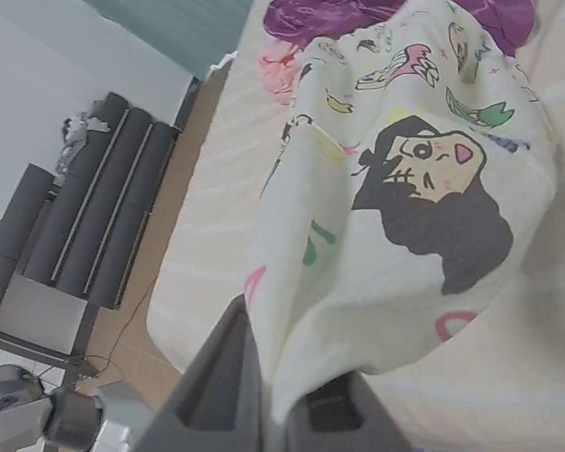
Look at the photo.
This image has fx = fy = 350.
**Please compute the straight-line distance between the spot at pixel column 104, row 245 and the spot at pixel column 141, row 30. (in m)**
~1.41 m

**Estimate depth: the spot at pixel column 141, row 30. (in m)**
~1.94 m

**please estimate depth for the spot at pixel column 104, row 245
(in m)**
~1.84 m

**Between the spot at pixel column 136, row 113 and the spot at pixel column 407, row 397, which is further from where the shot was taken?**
The spot at pixel column 136, row 113

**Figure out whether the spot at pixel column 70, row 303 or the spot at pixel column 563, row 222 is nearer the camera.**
The spot at pixel column 563, row 222

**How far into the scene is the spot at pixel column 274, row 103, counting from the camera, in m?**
~0.58 m

